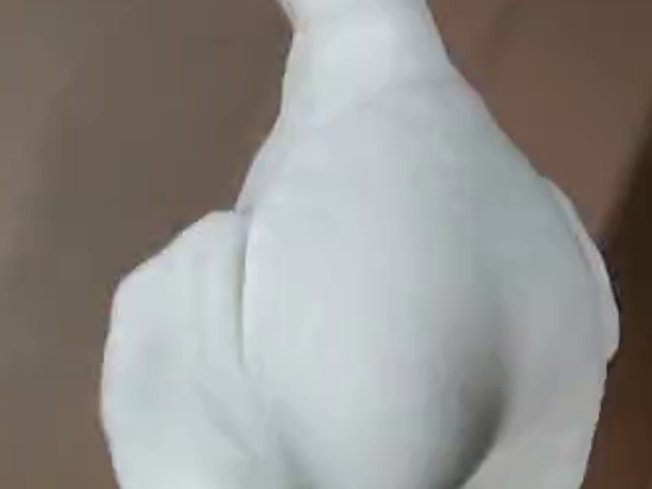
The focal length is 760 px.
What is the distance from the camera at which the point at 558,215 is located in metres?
0.148

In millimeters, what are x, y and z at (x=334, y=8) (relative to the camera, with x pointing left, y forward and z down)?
(-2, 158, -49)

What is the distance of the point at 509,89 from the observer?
0.377 meters

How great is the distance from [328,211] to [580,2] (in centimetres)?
28.8

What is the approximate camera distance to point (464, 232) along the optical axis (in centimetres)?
13.7

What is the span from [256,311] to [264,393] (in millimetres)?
14

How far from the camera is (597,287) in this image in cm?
15.1

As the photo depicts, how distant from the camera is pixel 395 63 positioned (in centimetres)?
15.2

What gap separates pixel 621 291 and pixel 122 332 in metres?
0.287

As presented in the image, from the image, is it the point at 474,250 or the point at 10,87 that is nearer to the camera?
the point at 474,250

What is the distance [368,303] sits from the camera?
130 mm

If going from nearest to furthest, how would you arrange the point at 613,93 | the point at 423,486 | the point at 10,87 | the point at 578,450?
the point at 423,486 < the point at 578,450 < the point at 613,93 < the point at 10,87

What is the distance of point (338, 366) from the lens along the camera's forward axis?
0.129 metres

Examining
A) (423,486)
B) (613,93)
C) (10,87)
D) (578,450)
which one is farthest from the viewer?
(10,87)

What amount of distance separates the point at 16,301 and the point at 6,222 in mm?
40

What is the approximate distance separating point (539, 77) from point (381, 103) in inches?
9.93

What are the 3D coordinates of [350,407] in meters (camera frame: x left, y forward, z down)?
(-0.004, 0.127, 0.027)

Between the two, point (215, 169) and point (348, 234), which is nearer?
point (348, 234)

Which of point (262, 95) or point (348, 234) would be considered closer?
point (348, 234)

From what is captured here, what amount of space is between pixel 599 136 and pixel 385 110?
26.0 cm

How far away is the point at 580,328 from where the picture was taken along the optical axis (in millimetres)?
145

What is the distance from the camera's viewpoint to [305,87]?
16.2 centimetres

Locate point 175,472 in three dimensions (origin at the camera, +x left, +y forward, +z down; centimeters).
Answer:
(2.8, 15.0, 4.3)
